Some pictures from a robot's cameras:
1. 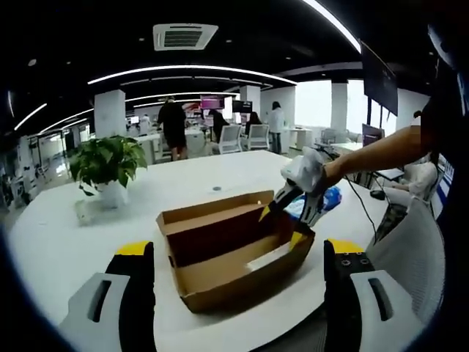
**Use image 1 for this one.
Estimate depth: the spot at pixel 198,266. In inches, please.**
12 in

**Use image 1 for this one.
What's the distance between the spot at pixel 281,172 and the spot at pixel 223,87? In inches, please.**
287 in

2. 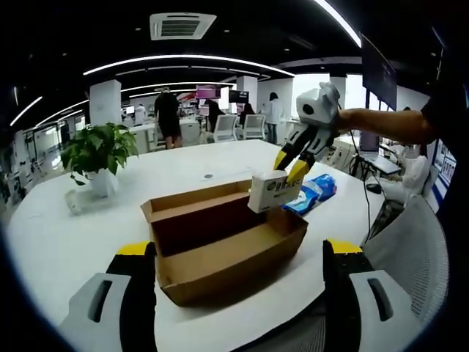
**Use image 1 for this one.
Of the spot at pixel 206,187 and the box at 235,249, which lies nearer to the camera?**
the box at 235,249

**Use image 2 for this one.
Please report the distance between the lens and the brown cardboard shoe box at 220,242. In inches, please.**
14 in

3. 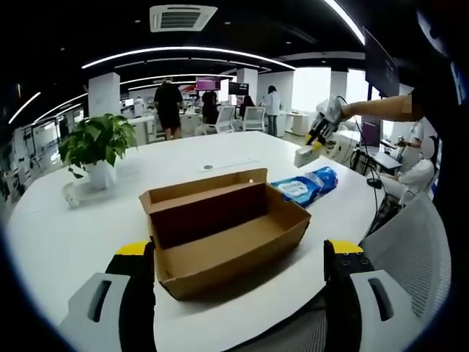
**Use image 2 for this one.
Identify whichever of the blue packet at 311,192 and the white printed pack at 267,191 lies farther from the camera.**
the blue packet

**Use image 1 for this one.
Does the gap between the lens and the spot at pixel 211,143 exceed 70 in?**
yes

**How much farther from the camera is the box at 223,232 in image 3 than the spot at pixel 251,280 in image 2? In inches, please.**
4 in

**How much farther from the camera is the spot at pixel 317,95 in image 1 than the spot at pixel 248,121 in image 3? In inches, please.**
57 in

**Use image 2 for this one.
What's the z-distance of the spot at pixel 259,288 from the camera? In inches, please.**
9 in

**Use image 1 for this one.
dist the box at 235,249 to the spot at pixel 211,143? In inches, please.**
116 in

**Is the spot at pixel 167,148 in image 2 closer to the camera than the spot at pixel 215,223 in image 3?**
no

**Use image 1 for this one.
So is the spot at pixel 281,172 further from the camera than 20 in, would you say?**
no

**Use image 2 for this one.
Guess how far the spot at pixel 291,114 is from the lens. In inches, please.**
218 in

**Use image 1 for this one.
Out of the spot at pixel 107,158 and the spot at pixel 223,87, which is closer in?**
the spot at pixel 107,158

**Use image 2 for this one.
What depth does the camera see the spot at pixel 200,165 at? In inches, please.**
32 in

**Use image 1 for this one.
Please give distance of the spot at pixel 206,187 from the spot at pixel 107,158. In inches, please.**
18 in

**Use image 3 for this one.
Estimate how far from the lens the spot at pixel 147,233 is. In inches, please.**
13 in

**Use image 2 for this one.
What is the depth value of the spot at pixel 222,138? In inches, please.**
110 in

